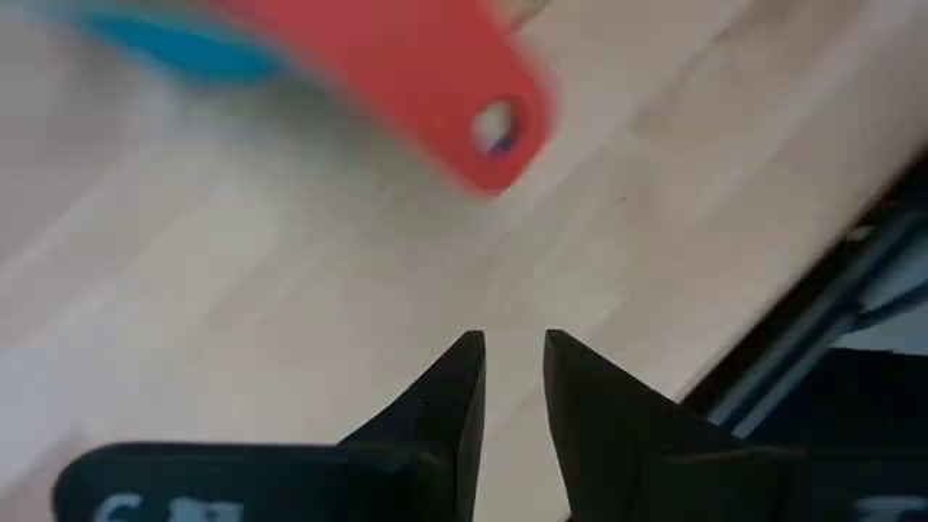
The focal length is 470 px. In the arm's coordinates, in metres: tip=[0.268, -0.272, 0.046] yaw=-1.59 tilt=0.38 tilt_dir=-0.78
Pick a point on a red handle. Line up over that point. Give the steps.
Red handle: pixel (434, 80)
Where the gripper would land: (450, 307)
Gap right in the image ≈ -0.016 m
Gap up in the image ≈ 0.062 m
Image right, in the arm's axes = (cos(yaw), sin(yaw)) = (cos(-1.59), sin(-1.59)) = (-0.019, -1.000)
Image up, in the arm's axes = (-sin(yaw), cos(yaw)) = (1.000, -0.019)
Move = gap right · image right + gap up · image up = -0.016 · (-0.019, -1.000) + 0.062 · (1.000, -0.019) = (0.062, 0.015) m
Goal = tip + move = (0.268, -0.272) + (0.062, 0.015) = (0.330, -0.257) m
Distance to move = √(0.062² + 0.015²) = 0.064 m
Already lined up (within 0.02 m)? 0.064 ≥ 0.02, so no
